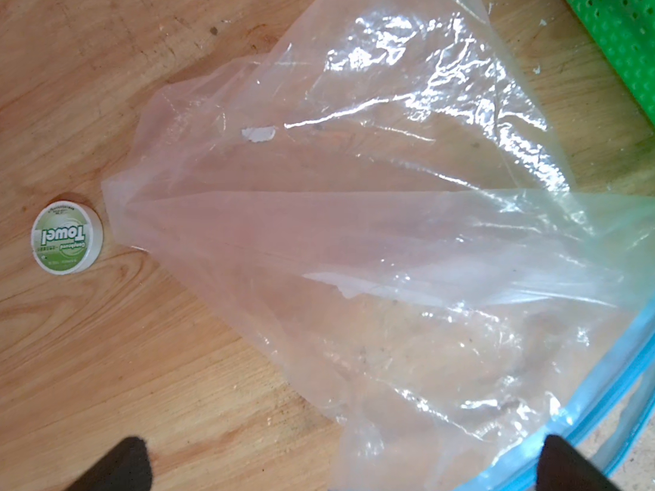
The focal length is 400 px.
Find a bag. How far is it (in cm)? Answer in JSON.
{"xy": [343, 183], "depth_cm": 25.3}
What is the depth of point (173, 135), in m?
0.272
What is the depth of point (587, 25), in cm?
23.4
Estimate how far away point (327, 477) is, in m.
0.245
